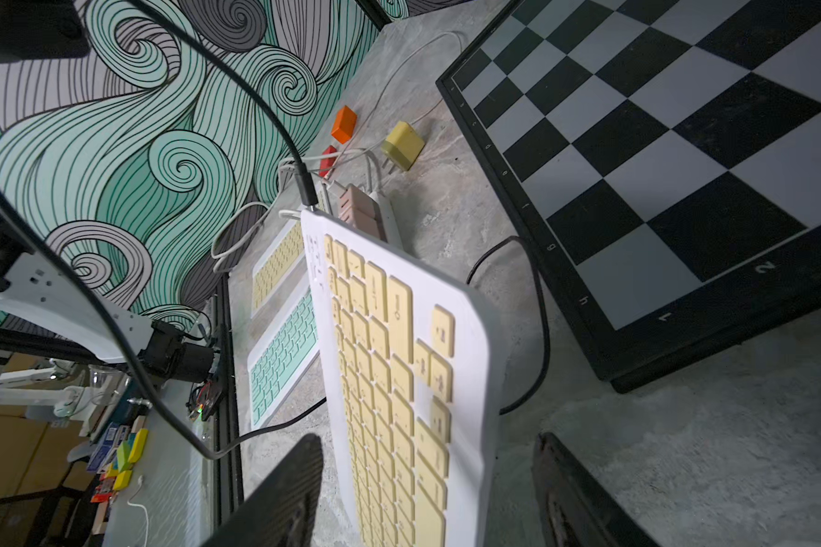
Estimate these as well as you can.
Quick sanity check: is the chessboard @ (656, 123) closer than 40 cm to the end effector tips?
yep

